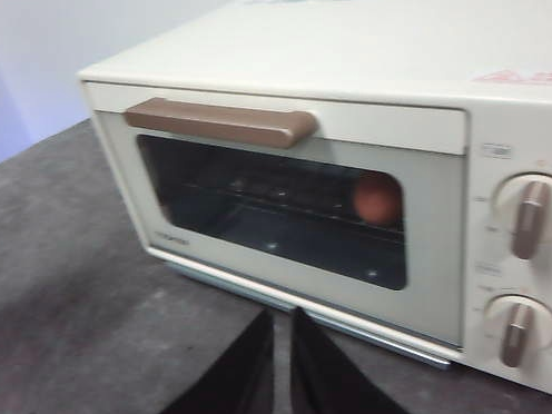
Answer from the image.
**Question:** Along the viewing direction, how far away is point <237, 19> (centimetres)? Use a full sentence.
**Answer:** Measured from the camera, point <237, 19> is 42.9 cm away.

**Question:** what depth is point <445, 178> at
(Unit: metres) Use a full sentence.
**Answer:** The camera is separated from point <445, 178> by 0.249 m.

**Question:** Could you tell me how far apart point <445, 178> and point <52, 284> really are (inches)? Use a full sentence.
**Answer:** The straight-line distance between point <445, 178> and point <52, 284> is 16.1 in.

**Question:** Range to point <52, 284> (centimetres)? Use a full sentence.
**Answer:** The distance from the camera to point <52, 284> is 50.4 cm.

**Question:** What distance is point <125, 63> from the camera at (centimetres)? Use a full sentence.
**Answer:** The camera is separated from point <125, 63> by 37.6 cm.

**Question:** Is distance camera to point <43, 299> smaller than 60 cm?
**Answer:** yes

